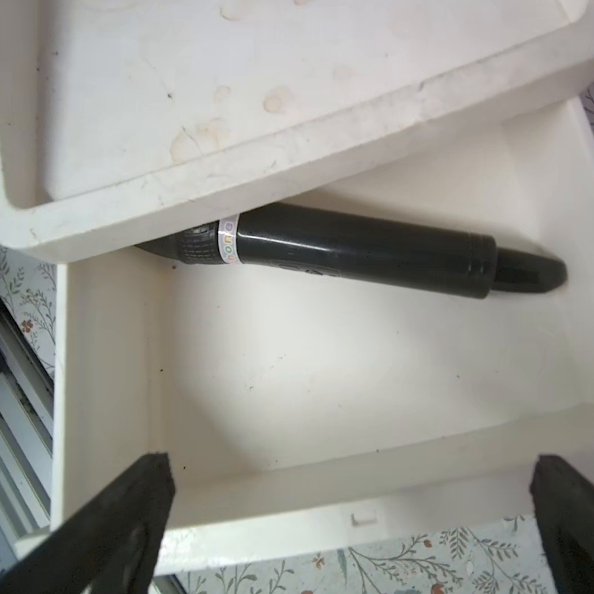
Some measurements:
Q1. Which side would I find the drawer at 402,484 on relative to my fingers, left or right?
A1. Easy: right.

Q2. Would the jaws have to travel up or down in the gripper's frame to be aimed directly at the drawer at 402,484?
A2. Move the gripper down.

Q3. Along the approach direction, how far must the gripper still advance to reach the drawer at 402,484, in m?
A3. Still 0.032m.

